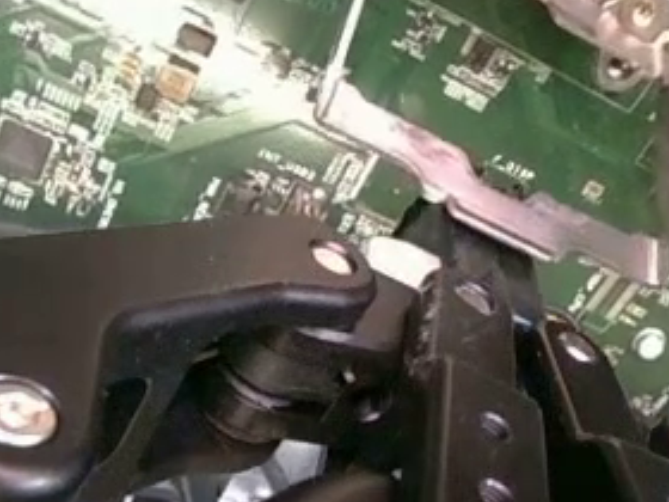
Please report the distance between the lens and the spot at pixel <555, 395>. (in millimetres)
113 millimetres from the camera.

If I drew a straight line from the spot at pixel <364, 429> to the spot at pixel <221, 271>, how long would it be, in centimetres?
Best guess: 2.4 centimetres.

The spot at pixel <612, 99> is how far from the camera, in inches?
7.6 inches, roughly.

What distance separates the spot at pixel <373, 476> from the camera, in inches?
Close to 3.4 inches.

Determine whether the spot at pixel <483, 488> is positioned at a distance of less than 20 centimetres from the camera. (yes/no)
Yes

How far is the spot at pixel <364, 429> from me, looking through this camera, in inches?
It's about 4.2 inches away.

